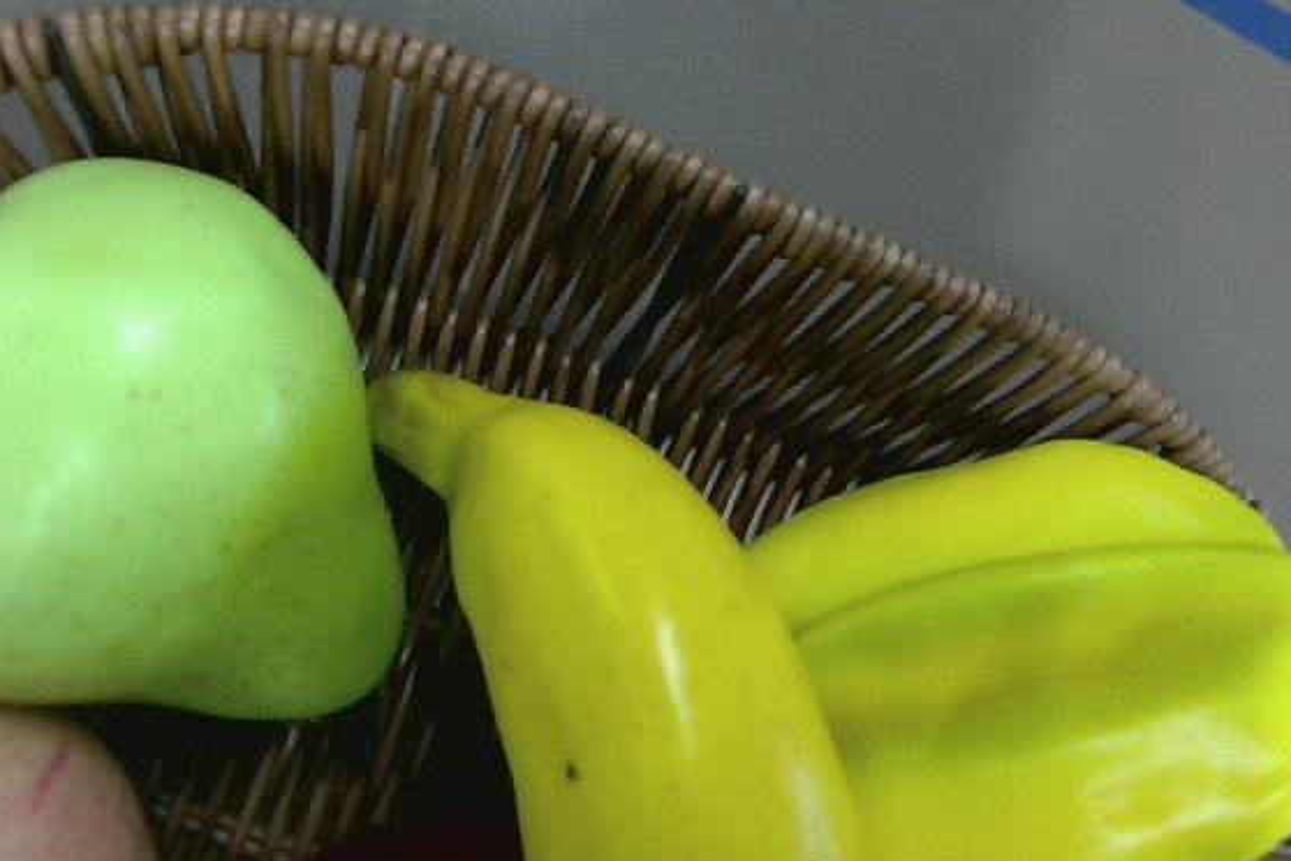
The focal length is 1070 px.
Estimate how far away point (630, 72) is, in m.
0.21
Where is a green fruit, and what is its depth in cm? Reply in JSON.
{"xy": [116, 496], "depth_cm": 12.2}
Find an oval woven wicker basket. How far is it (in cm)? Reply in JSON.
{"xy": [507, 237], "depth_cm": 18.1}
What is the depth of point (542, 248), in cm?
18.1
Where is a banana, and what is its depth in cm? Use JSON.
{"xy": [676, 774], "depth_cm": 12.0}
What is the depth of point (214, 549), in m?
0.13
